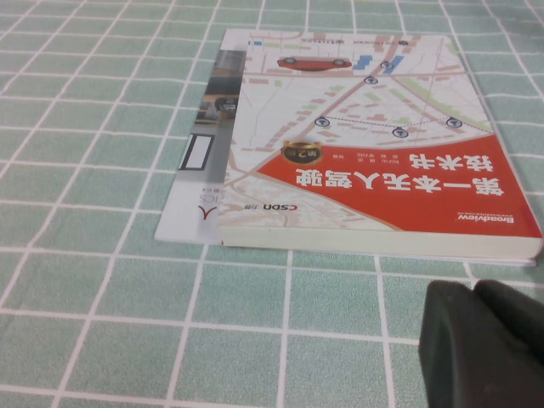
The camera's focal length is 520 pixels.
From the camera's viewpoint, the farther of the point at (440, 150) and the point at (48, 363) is the point at (440, 150).
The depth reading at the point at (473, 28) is 52cm.
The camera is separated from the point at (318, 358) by 25cm.
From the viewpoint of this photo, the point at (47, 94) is 46cm away.
